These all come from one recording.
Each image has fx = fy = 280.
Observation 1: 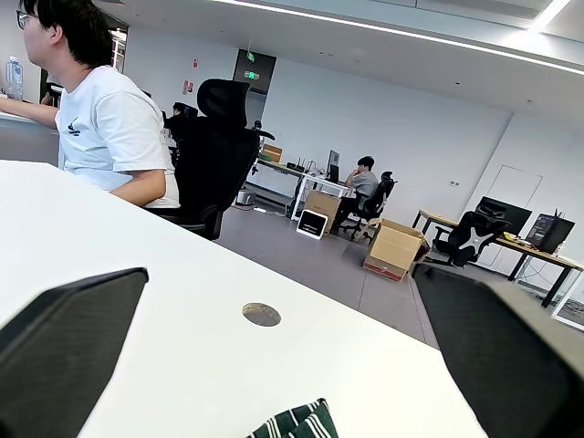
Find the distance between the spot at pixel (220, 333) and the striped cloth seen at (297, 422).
128 millimetres
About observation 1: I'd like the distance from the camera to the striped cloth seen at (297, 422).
212 millimetres
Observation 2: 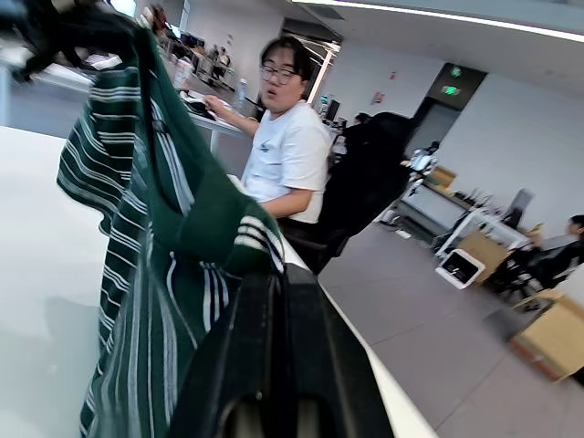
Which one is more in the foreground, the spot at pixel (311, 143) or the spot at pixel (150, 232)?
The spot at pixel (150, 232)
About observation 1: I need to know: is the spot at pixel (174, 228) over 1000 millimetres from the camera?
No
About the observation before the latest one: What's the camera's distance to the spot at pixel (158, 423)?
200 millimetres
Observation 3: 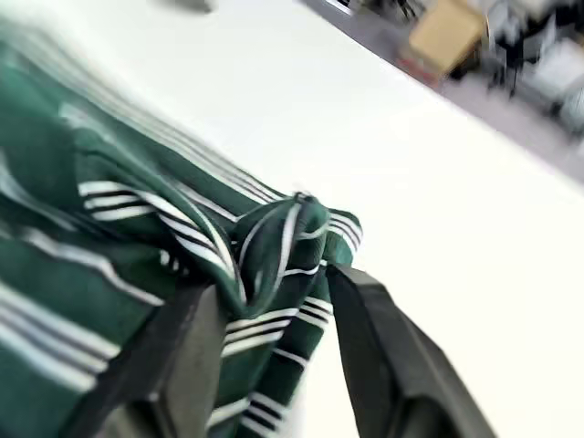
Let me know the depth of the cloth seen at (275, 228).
89 millimetres
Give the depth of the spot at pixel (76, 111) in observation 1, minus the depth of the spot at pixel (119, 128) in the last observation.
706 millimetres
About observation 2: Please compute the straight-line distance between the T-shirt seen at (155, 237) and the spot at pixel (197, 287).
36 millimetres
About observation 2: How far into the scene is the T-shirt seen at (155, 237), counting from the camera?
120 millimetres
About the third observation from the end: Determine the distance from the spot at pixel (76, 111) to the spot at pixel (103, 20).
290 millimetres
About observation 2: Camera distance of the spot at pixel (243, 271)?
89 millimetres
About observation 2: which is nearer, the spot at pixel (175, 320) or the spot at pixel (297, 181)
The spot at pixel (175, 320)
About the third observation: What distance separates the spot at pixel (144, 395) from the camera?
50 millimetres
